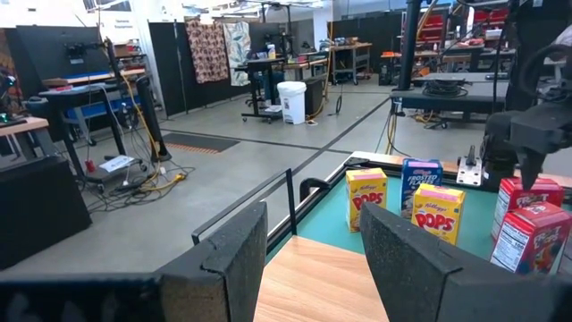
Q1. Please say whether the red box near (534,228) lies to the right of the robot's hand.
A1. yes

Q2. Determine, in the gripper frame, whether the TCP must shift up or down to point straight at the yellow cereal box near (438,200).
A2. down

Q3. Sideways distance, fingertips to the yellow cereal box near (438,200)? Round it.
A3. 23 centimetres to the right

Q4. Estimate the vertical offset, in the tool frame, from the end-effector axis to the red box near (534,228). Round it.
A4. 15 centimetres down

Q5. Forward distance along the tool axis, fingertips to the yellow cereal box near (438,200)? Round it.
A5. 32 centimetres

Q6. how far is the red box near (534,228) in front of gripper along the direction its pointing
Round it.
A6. 23 centimetres

